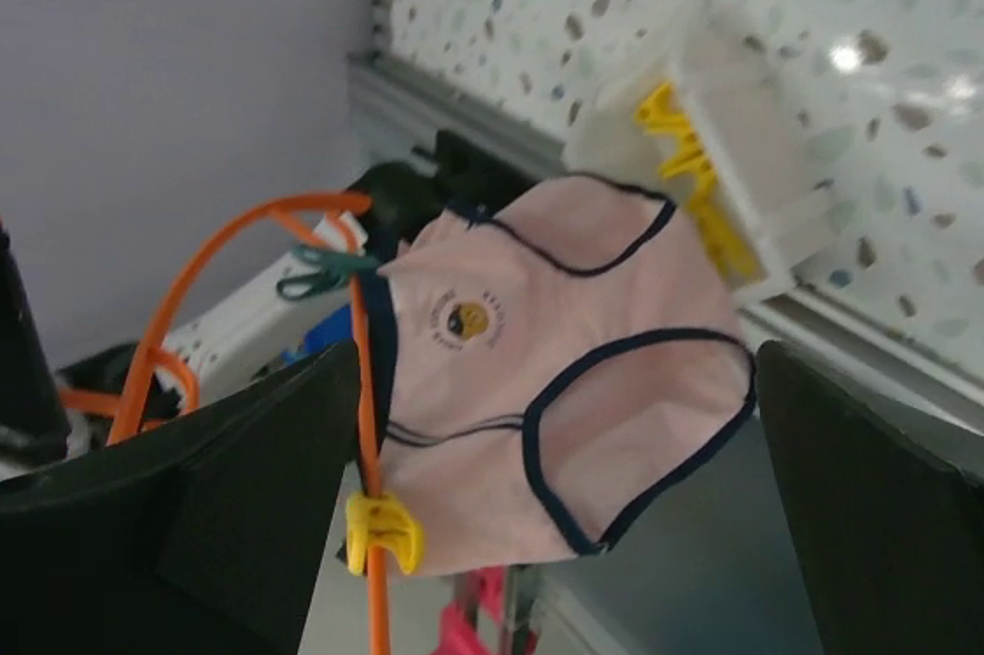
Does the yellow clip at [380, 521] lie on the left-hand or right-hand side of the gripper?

left

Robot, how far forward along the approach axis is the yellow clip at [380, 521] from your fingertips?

about 0.008 m

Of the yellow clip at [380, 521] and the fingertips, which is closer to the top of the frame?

the fingertips

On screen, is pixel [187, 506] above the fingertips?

no

